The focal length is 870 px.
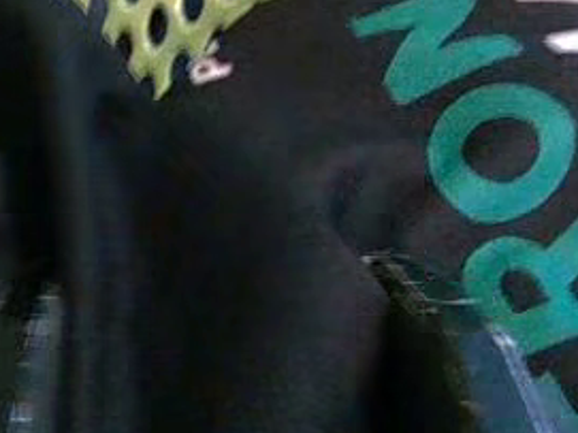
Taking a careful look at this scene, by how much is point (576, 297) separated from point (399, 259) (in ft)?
0.08

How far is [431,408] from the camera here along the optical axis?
85mm

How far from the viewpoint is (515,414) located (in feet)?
0.26

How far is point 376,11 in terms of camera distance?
0.14 meters

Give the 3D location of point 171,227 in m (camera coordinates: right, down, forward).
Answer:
(-0.014, 0.001, 0.103)

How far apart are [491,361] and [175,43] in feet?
0.40

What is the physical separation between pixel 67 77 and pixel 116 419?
48 millimetres

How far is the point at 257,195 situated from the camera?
105 millimetres

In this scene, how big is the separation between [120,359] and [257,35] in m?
0.07

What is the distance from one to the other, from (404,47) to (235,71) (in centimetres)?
2.6

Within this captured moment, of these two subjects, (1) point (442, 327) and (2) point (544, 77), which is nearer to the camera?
(1) point (442, 327)

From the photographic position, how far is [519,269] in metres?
0.12

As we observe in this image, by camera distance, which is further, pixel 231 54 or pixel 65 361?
pixel 231 54

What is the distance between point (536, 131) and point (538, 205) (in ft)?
0.04

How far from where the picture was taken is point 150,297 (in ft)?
0.32

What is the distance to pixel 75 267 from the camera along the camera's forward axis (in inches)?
3.79

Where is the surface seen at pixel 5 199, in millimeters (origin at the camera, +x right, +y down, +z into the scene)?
(-35, -2, 104)

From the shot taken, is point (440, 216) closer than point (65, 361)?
No

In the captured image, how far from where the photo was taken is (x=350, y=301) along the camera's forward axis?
3.71 inches

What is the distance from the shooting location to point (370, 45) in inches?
5.44

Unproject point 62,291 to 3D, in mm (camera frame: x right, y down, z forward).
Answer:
(-25, 8, 95)
